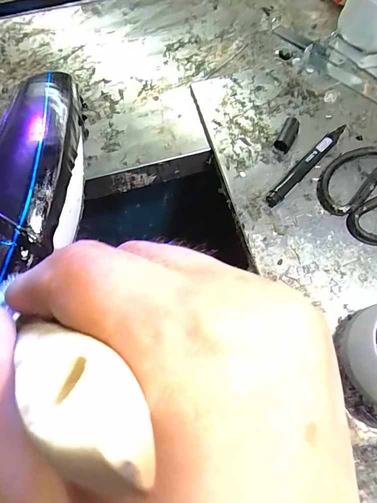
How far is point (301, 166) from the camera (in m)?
0.36
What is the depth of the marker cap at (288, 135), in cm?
37.8
